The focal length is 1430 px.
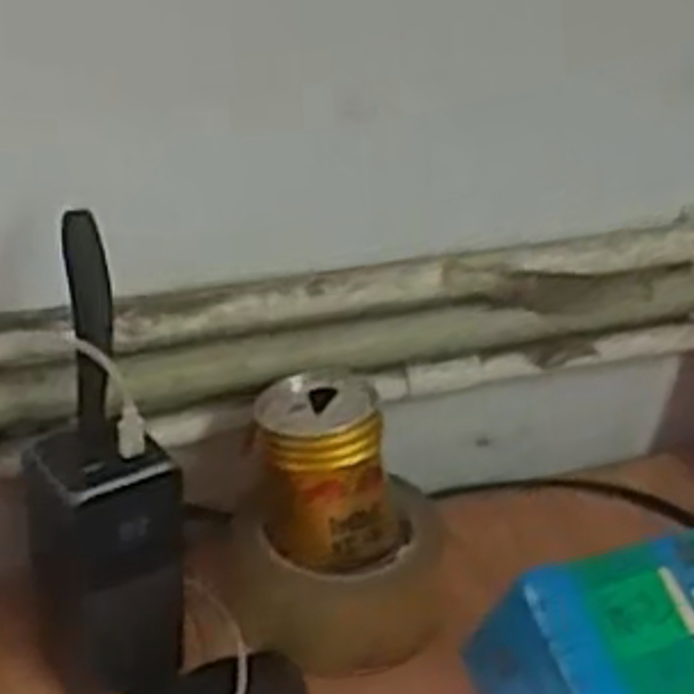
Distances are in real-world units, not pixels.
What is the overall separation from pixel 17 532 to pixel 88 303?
144mm

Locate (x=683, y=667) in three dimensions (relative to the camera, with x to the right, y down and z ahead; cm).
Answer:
(12.9, 12.3, 53.5)

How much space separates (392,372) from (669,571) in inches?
8.88

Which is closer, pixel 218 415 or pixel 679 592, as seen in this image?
pixel 679 592

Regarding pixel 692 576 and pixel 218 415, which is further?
pixel 218 415

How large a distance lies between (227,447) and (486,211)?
0.195 m

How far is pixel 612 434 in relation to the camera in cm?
89.4

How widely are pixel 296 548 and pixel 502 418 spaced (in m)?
0.188

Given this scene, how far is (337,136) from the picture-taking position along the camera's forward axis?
71.2 cm

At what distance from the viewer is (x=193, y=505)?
0.773m

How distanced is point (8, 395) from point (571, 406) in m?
0.341

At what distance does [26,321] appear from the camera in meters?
0.660

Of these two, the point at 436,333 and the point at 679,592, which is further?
the point at 436,333

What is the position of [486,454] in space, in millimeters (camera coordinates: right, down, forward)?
(84, 64, 848)

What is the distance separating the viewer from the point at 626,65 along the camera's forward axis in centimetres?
73.1

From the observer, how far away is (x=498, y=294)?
0.737 metres

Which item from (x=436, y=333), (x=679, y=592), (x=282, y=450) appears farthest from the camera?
(x=436, y=333)

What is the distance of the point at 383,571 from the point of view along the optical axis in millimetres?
700

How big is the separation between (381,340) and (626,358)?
157mm

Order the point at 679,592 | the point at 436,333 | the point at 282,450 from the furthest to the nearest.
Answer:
the point at 436,333 → the point at 282,450 → the point at 679,592

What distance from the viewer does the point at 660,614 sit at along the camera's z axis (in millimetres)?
548

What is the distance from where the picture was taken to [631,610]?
0.547 m

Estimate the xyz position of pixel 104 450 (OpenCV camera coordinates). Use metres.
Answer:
(-0.104, 0.045, 0.627)
